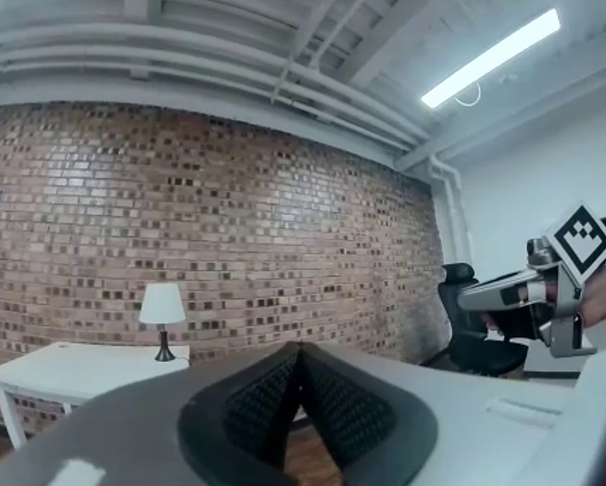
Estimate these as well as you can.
Of the point at <303, 329> and the point at <125, 245>, which is a longer way from the camera? Return JSON.
=> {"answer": "point at <303, 329>"}
Camera-to-point at <187, 300> range? Measure in feet. Return JSON.
=> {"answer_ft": 3.8}
I'd like the distance from the camera to the point at <106, 236>. Measure in feet. Return JSON.
=> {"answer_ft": 3.2}
From where this photo was taken, how far away is the point at <327, 250>? Measure in feet. Return JSON.
=> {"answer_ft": 5.6}
At what distance from the camera does the point at <232, 294> appear? Measure in feet. Return JSON.
=> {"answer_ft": 4.3}
Straight-line distance, the point at <125, 245> to the point at <187, 300>? Measure in feet. Return JSON.
=> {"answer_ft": 1.6}
